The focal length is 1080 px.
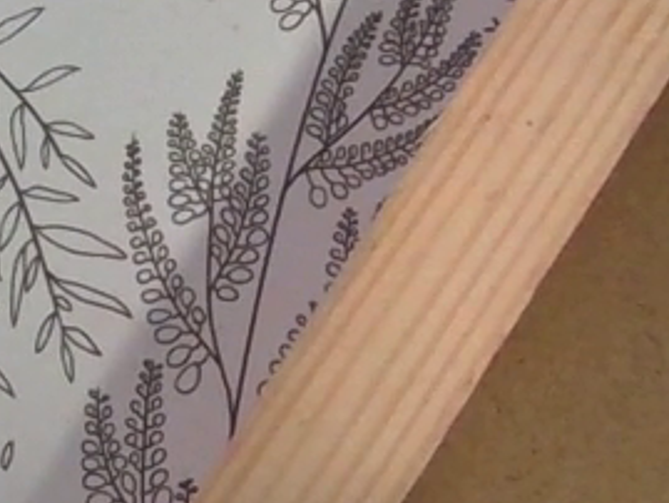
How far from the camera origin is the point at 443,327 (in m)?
0.10

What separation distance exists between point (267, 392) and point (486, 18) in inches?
2.00

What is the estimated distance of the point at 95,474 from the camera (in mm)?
115

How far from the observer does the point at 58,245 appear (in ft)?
0.39

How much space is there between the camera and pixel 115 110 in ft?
0.40

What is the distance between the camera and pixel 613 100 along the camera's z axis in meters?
0.10

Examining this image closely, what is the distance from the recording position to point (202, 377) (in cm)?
11.6

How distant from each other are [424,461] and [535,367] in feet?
0.05

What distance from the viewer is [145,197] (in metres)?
0.12

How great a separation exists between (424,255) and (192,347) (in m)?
0.03

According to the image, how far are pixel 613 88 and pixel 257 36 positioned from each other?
0.136 feet

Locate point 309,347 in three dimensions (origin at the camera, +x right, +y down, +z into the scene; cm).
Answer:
(-0.3, 0.8, 9.6)

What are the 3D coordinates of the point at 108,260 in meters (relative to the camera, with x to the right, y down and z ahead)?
(-0.025, 0.001, 0.118)

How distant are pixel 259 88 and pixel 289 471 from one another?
0.05 m

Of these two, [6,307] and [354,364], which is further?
[6,307]

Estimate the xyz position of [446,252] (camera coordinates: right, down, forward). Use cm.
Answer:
(0.9, 0.0, 9.7)

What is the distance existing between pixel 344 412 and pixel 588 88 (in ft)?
0.12

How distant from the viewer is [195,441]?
0.12 meters

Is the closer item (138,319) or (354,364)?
(354,364)

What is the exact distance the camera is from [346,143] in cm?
11.9
